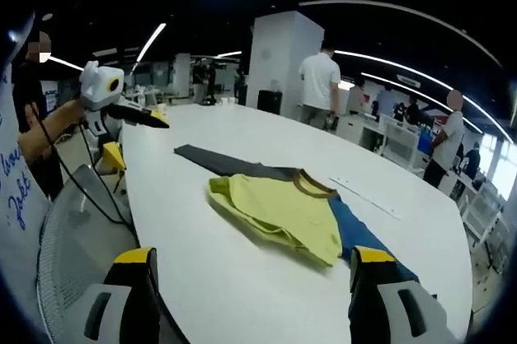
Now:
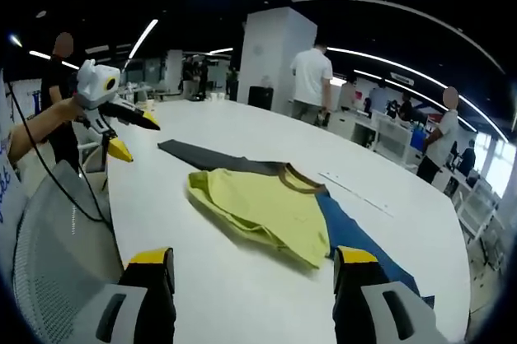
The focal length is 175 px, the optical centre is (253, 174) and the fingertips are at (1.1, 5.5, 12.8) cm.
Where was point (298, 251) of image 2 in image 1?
[315, 251]
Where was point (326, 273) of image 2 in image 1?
[340, 271]
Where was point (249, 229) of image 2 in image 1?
[270, 231]
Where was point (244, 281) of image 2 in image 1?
[266, 278]
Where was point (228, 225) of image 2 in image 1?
[250, 227]
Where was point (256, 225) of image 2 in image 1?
[277, 227]
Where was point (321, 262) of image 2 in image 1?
[334, 262]
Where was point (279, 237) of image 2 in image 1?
[298, 238]
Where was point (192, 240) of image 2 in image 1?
[214, 242]
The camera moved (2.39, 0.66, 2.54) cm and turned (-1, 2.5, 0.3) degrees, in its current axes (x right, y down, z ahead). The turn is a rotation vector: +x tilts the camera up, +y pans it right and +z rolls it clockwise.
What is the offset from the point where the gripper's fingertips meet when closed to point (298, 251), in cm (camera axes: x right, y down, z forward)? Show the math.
Same point in image 1: (315, 251)
Lens distortion: too large to triangulate
Estimated depth ≈ 27.1 cm
Right of the camera ≈ 7.7 cm
Down from the camera ≈ 13.2 cm
Offset = (right, down, depth) - fingertips = (7.7, 13.2, 27.1) - (1.1, 5.5, 12.8) = (6.6, 7.7, 14.3) cm
If I closed now, would that point be between the fingertips? no
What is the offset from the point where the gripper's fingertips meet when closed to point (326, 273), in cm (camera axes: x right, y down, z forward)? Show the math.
Same point in image 1: (340, 271)
Lens distortion: too large to triangulate
Estimated depth ≈ 24.0 cm
Right of the camera ≈ 12.2 cm
Down from the camera ≈ 16.6 cm
Offset = (right, down, depth) - fingertips = (12.2, 16.6, 24.0) - (1.1, 5.5, 12.8) = (11.1, 11.1, 11.2) cm
If I closed now, would that point be between the fingertips? no
